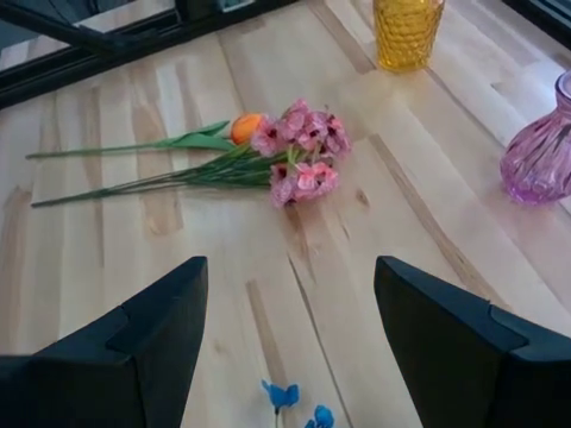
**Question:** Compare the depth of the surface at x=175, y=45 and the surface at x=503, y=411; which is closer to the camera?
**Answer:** That's the surface at x=503, y=411.

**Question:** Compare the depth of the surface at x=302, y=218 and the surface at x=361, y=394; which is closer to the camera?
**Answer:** That's the surface at x=361, y=394.

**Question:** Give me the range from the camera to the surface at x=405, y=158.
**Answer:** 38.6 cm from the camera.

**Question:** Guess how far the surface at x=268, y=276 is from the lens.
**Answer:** The surface at x=268, y=276 sits about 34.1 cm away.

